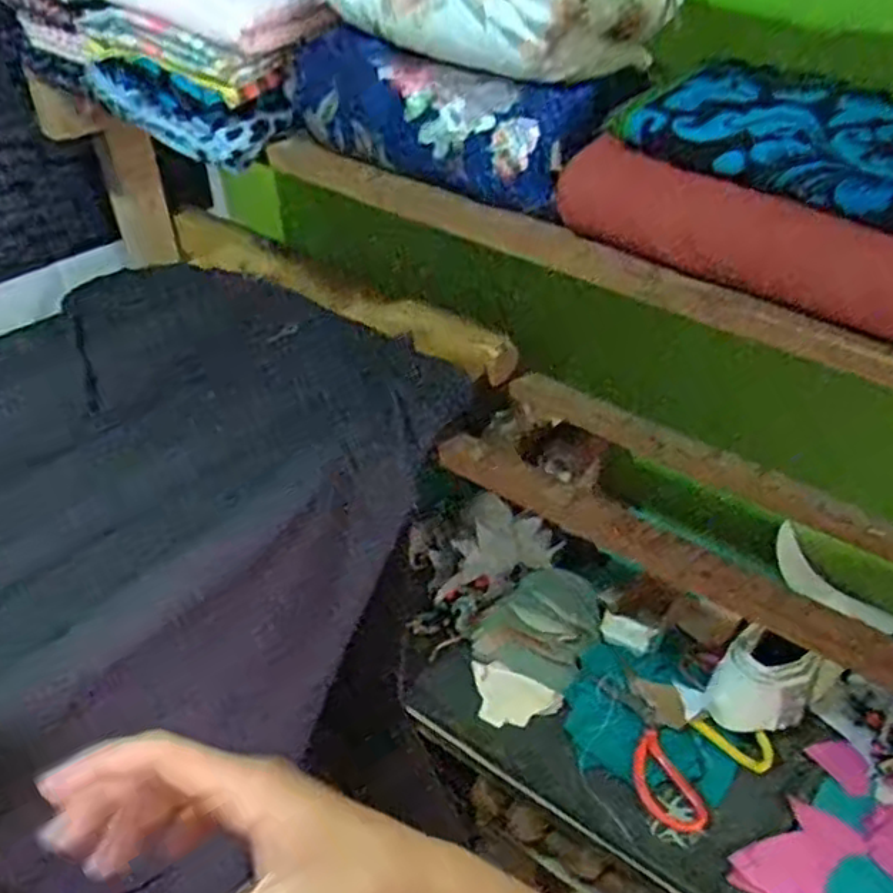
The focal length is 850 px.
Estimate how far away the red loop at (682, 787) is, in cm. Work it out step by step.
Edge pixels: (639, 739), (704, 832)
Real size ≈ 11.4 cm
Apparent size = √((704 − 639)² + (832 − 739)²) = 113 px
Depth = focal length × real size ÷ apparent size = 850 × 11.4 ÷ 113 = 85.8 cm
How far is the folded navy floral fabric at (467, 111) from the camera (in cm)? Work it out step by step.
Edge pixels: (295, 53), (623, 104)
Real size ≈ 28.0 cm
Apparent size = √((623 − 295)² + (104 − 53)²) = 332 px
Depth = focal length × real size ÷ apparent size = 850 × 28.0 ÷ 332 = 71.7 cm
